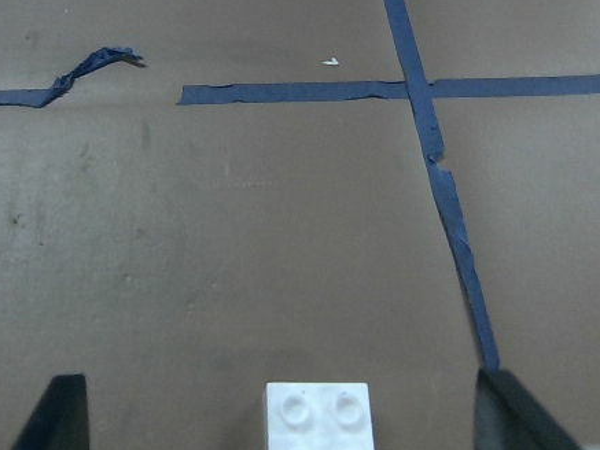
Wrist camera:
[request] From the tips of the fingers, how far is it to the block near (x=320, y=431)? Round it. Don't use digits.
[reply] four centimetres
